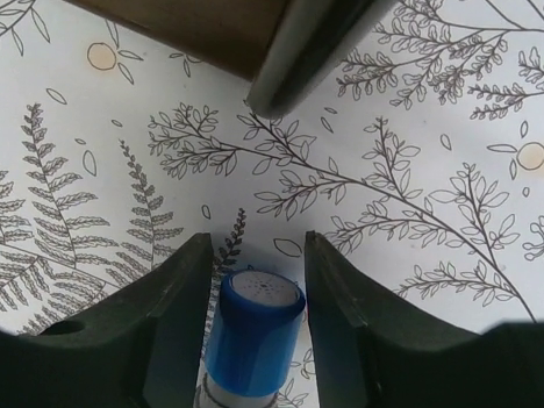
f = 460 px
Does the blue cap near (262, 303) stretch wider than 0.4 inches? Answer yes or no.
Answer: yes
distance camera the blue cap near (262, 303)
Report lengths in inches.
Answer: 4.9
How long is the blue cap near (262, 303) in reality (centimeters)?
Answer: 3.5
